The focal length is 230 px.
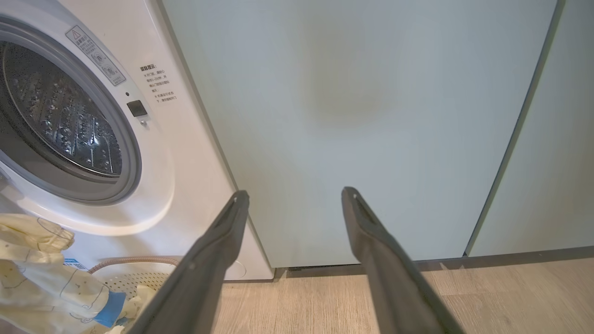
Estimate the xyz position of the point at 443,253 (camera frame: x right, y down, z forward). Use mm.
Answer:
(317, 183, 474)

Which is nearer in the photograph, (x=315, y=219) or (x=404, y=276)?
(x=404, y=276)

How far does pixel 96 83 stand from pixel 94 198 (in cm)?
27.8

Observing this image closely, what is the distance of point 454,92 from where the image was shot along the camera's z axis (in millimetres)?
280

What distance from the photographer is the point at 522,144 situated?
317mm

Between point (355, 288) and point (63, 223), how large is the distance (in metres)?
0.696

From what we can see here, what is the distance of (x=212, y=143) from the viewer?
1.113 ft

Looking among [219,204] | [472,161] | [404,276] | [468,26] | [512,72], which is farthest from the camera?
[219,204]

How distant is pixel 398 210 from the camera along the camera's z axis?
404 millimetres

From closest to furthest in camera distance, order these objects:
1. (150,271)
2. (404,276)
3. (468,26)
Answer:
(404,276)
(468,26)
(150,271)

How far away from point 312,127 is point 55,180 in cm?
55.7

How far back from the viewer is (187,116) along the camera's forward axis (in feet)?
1.027

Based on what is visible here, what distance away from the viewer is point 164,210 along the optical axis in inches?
17.12

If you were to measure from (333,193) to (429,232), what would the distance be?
21.9 centimetres

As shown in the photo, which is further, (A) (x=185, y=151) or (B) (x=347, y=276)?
(B) (x=347, y=276)

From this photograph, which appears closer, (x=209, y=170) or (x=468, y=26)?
(x=468, y=26)

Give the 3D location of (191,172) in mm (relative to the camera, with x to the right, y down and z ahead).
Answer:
(-173, 7, 372)

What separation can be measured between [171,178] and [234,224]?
14.13 inches

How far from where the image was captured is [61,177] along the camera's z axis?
46.7 centimetres

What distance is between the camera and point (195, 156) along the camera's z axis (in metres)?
0.353

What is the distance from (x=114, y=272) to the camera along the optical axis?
55.4cm

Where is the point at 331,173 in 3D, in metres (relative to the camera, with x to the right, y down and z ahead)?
(0.057, 0.008, 0.360)

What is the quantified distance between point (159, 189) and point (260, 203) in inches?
7.68
